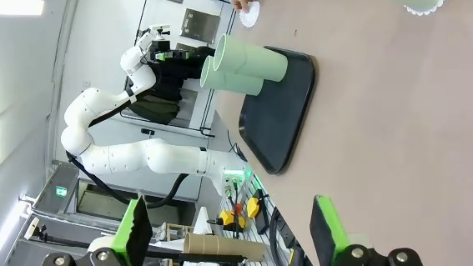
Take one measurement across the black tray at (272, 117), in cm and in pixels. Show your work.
Actual size: about 26.3 cm
Edges: (257, 159), (293, 52)
Size in the image = sqrt((293 - 257)^2 + (159 - 52)^2) = 113 px
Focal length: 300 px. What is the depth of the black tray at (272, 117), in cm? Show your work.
Depth = focal length * actual size / size in the image = 300 * 26.3 / 113 = 69.8 cm
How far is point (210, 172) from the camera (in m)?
1.140
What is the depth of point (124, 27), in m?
4.126
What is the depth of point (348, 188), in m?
0.410
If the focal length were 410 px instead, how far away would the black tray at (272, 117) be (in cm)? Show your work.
Depth = focal length * actual size / size in the image = 410 * 26.3 / 113 = 95.4 cm
